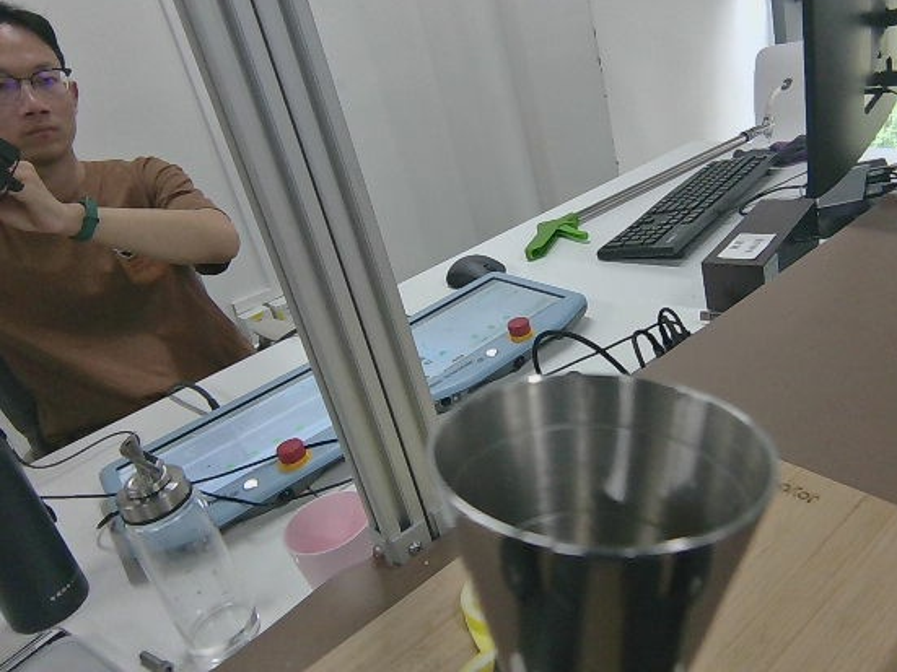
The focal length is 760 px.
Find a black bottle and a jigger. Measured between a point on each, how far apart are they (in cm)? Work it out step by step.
Black bottle: at (41, 578), depth ≈ 68.6 cm
Jigger: at (606, 497), depth ≈ 19.6 cm
Gap in the image plane ≈ 50.6 cm
Depth gap = 68.6 - 19.6 = 49.0 cm
Straight-line distance = √(gap in the image plane² + depth gap²) = √(50.6² + 49.0²) = 70.4 cm
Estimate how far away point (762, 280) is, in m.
0.923
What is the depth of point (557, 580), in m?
0.137
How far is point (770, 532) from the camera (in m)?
0.457
